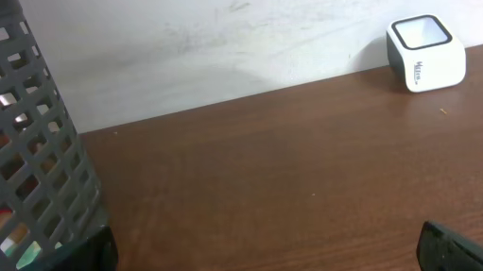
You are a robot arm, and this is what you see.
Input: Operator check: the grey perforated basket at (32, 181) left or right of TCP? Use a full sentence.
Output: To bring the tool in line with the grey perforated basket, nudge it left.
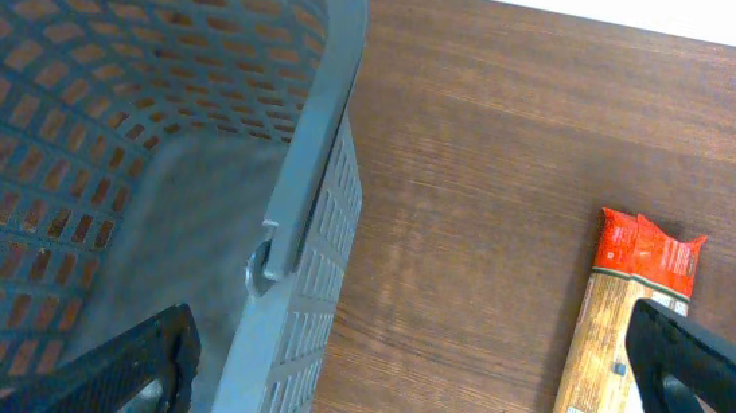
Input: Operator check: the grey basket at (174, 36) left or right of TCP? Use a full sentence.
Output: To bring the tool in line with the grey basket, nudge it left.
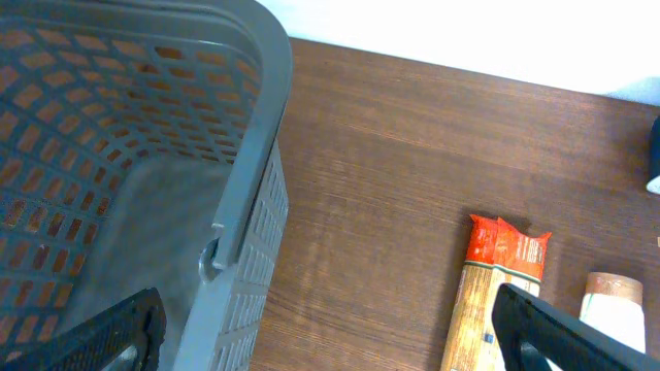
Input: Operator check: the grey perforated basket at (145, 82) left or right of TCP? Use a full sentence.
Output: To bring the tool in line with the grey perforated basket, nudge it left.
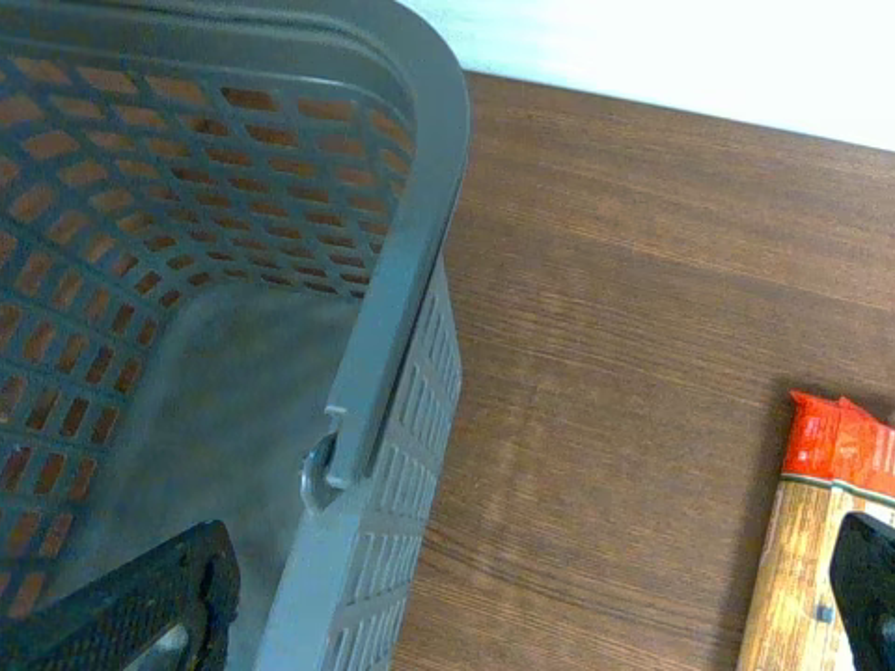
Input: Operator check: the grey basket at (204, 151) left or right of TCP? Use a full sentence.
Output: To bring the tool in line with the grey basket, nudge it left.
